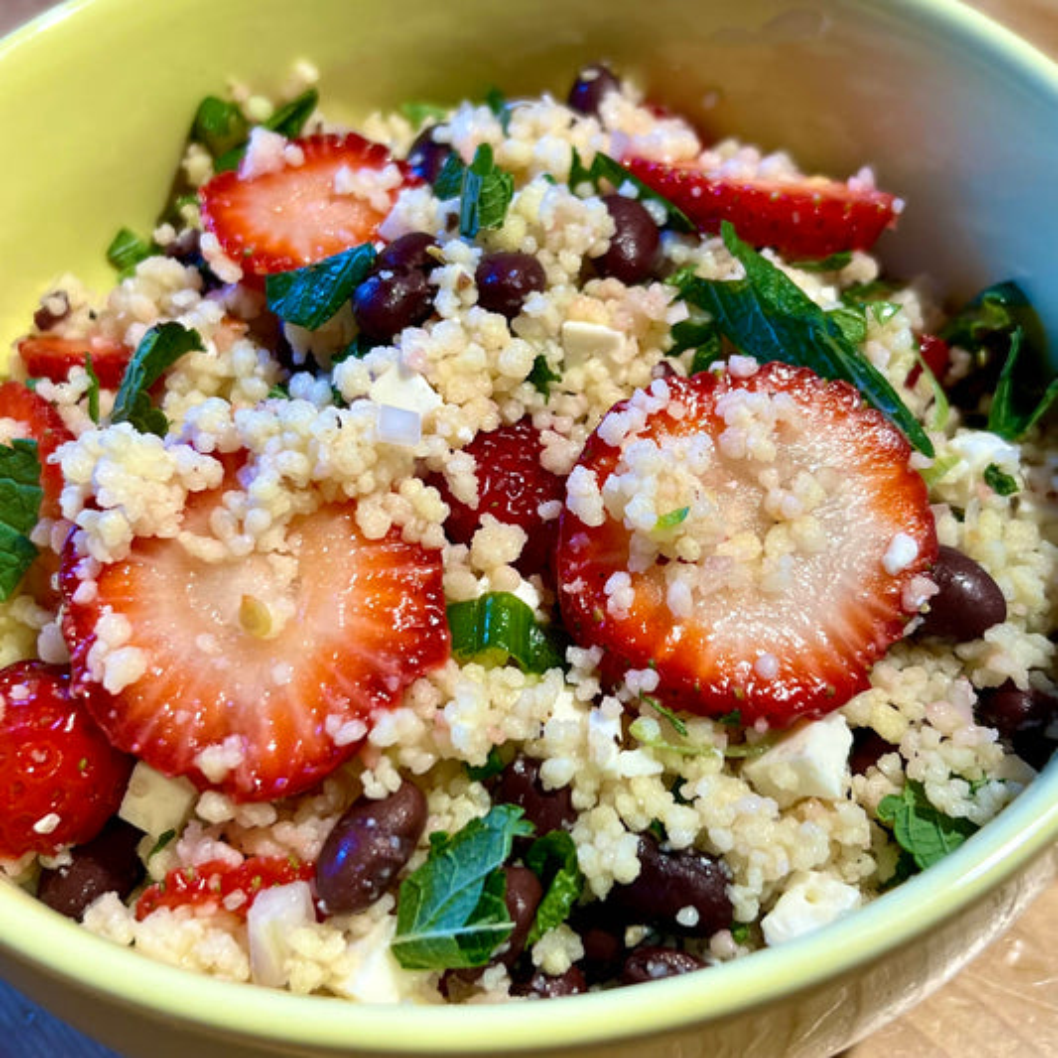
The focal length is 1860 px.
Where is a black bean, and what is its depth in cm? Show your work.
Location: (370, 848)
Edges: (324, 908), (417, 787)
Span in pixels = sqrt((417 - 324)^2 + (908 - 787)^2) = 153 px
True span: about 1.3 cm
Distance = focal length * true span / span in pixels = 1860 * 1.3 / 153 = 15.8 cm
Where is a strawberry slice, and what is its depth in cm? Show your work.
Location: (255, 650)
Edges: (76, 673), (445, 622)
Span in pixels = sqrt((445 - 76)^2 + (673 - 622)^2) = 373 px
True span: about 3.2 cm
Distance = focal length * true span / span in pixels = 1860 * 3.2 / 373 = 16.0 cm
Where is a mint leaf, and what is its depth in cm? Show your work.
Location: (793, 330)
Edges: (679, 274), (931, 443)
Span in pixels = sqrt((931 - 679)^2 + (443 - 274)^2) = 303 px
True span: about 2.9 cm
Distance = focal length * true span / span in pixels = 1860 * 2.9 / 303 = 17.8 cm
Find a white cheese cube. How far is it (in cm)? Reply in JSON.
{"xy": [804, 763], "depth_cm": 15.9}
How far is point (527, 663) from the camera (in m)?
0.165
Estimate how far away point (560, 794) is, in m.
0.158
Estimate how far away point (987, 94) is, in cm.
19.5
